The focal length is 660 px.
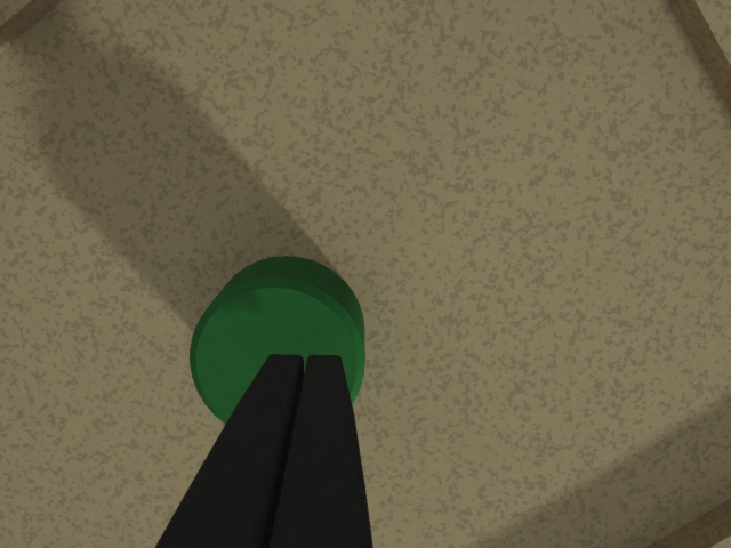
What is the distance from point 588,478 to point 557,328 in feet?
0.117

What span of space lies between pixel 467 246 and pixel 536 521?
0.212 ft

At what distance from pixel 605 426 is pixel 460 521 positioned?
0.124ft

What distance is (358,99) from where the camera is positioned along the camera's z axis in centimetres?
12.5

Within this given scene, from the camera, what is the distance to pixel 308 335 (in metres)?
0.115

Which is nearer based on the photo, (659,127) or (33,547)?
(659,127)

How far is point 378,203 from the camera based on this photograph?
0.129m

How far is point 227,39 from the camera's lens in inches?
4.81

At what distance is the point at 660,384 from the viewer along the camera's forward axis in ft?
0.455

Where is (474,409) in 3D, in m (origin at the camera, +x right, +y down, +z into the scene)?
(0.023, 0.029, 0.140)

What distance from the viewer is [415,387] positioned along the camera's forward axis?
13.9 cm

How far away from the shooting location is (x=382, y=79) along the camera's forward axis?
0.124 metres

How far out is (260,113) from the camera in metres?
0.125

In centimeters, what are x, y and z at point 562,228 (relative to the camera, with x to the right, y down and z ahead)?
(3.9, -0.9, 13.1)

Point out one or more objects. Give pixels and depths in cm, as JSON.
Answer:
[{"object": "cylinder", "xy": [274, 323], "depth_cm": 11.4}, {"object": "tray", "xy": [448, 223], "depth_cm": 13.0}]

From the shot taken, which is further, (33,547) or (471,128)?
(33,547)

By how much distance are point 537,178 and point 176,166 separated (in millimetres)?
70
